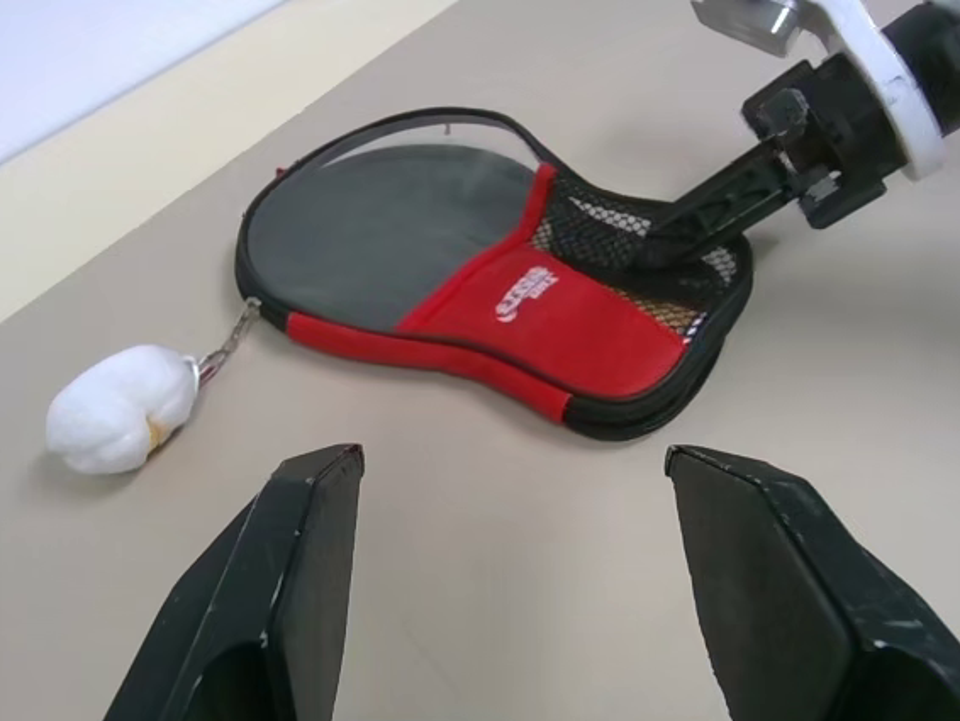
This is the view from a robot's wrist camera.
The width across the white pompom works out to 0.038 m.
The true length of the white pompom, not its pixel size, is 0.057 m.
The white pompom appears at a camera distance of 0.244 m.
